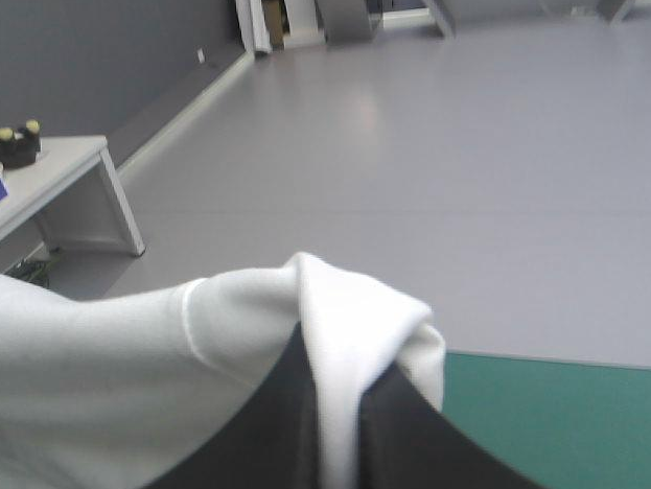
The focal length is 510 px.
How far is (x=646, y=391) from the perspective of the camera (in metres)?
0.710

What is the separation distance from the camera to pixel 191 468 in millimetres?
66

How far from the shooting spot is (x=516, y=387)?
0.736 metres

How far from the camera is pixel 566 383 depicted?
0.732m

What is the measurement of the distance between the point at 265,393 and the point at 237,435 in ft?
0.042

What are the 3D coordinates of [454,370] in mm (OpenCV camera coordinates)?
(189, 185, 772)

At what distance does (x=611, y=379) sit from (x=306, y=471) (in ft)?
2.591

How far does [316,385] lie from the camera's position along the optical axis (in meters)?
0.091

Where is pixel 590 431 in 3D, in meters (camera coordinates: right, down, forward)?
(0.336, 0.236, 0.671)

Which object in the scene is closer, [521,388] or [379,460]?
[379,460]

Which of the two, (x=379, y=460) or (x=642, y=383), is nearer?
(x=379, y=460)

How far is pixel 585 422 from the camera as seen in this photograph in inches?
26.82

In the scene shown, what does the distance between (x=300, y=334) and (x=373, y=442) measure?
39 millimetres

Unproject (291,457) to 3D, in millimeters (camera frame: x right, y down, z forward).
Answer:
(-5, 28, 69)

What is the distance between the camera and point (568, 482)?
0.621m

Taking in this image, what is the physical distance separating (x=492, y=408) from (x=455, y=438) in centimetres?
69.9

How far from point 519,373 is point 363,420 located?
29.28 inches

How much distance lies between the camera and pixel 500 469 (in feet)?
0.216

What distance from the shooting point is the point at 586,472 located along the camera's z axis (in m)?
0.628

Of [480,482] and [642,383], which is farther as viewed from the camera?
[642,383]
